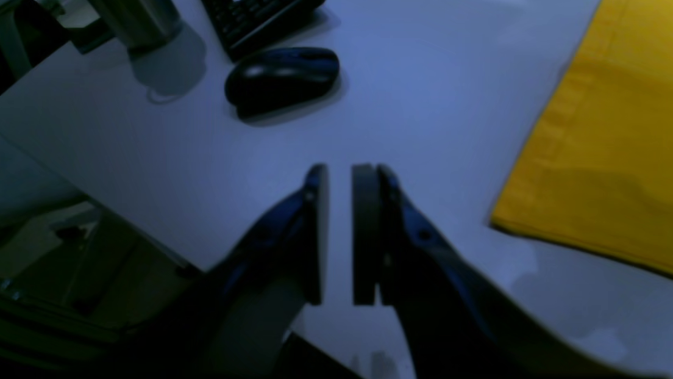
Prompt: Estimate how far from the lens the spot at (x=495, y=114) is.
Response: About 25.4cm

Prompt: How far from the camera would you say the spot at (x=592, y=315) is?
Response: About 16.1cm

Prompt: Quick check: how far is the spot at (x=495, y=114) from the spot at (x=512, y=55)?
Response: About 7.4cm

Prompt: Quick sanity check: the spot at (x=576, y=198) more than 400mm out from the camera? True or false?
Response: False

